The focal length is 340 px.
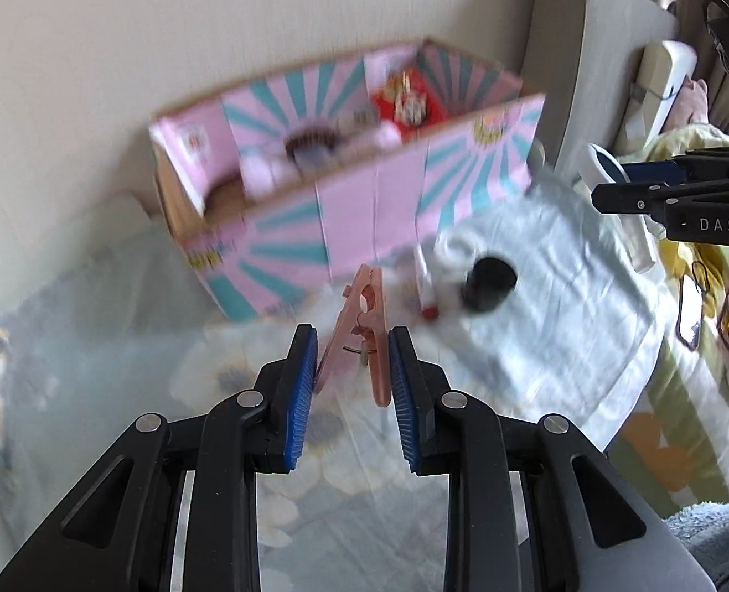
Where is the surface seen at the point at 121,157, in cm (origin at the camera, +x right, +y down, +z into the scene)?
(-23.2, -12.6, 24.1)

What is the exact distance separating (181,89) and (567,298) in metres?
0.418

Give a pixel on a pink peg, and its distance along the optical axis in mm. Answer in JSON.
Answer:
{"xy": [361, 323], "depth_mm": 129}

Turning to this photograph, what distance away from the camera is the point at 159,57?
20.3 centimetres

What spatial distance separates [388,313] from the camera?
0.267 metres

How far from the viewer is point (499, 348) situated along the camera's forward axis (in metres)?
0.255

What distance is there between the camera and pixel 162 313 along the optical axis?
0.252 meters

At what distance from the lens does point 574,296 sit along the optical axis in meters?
0.283

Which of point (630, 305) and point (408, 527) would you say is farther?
point (630, 305)

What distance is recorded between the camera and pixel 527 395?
0.764ft

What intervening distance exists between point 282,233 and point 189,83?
0.666 feet

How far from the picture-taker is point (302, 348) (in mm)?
105

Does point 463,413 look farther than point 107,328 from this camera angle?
No

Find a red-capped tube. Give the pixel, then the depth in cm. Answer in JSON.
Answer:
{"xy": [425, 287], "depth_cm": 27.6}

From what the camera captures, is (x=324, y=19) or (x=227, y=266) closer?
(x=227, y=266)

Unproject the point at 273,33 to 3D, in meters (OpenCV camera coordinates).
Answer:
(-0.090, -0.258, 0.252)

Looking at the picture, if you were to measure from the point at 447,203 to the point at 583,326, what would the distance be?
171 millimetres

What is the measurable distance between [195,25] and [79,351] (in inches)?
12.46

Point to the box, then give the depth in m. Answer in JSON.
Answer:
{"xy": [353, 221], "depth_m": 0.226}

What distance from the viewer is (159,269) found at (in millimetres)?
273
